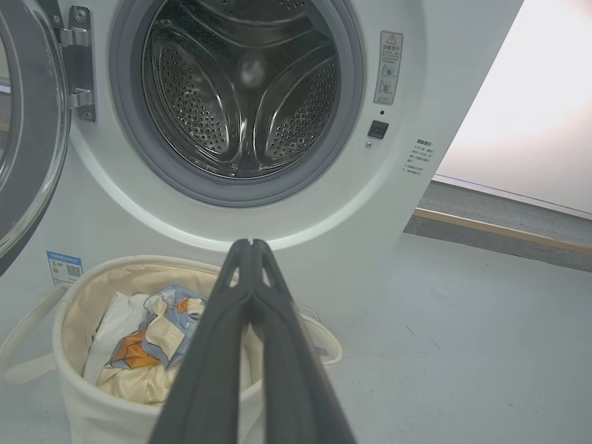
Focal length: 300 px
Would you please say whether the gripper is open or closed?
It appears closed.
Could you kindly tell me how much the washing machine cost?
Sorry, I can't tell from the photo.
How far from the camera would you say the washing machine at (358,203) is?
approximately 46 centimeters
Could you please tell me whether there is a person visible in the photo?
No, nobody is visible in the photo.
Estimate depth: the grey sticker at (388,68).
approximately 38 centimeters
